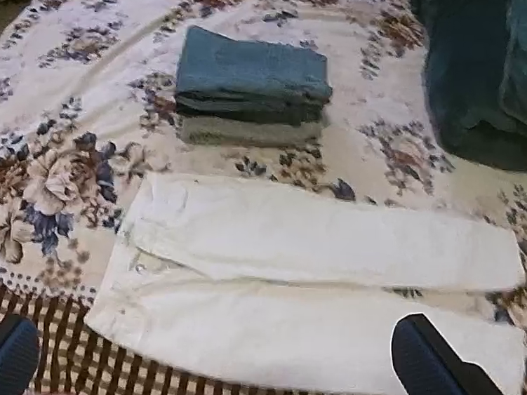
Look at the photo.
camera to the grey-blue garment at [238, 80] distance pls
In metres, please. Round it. approximately 0.84 metres
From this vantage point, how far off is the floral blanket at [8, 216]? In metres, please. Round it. approximately 0.85 metres
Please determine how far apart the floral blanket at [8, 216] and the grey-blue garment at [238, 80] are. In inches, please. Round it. approximately 22 inches
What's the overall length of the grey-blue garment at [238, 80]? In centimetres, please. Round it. approximately 32 centimetres
